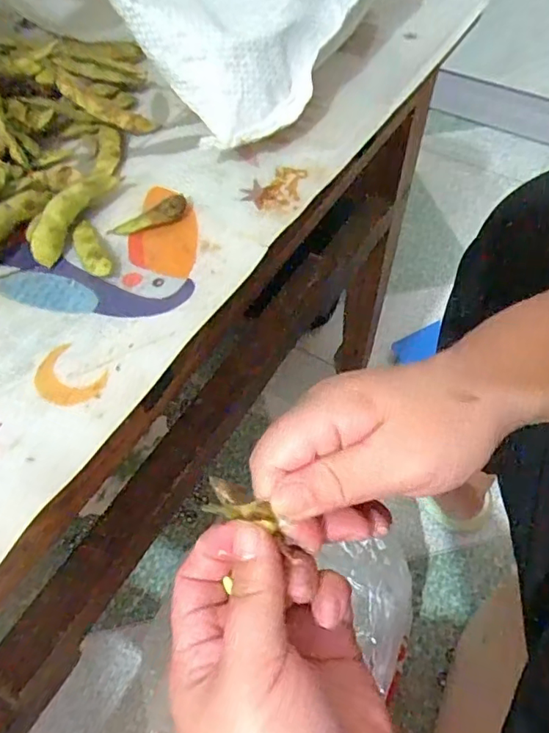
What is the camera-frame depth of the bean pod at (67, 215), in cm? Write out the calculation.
Edges: (103, 174), (36, 262)
Real size across the line of sight: about 5.4 cm
Size in pixels = sqrt((103 - 36)^2 + (262 - 174)^2) = 111 px
Focal length: about 550 px
Depth = focal length * real size / size in pixels = 550 * 5.4 / 111 = 26.8 cm
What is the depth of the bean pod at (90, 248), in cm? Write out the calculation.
Edges: (78, 223), (105, 277)
Real size across the line of sight: about 2.9 cm
Size in pixels = sqrt((105 - 78)^2 + (277 - 223)^2) = 60 px
Depth = focal length * real size / size in pixels = 550 * 2.9 / 60 = 26.6 cm
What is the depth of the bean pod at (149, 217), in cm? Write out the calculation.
Edges: (109, 233), (183, 196)
Real size across the line of sight: about 4.1 cm
Size in pixels = sqrt((183 - 109)^2 + (233 - 196)^2) = 83 px
Depth = focal length * real size / size in pixels = 550 * 4.1 / 83 = 27.2 cm
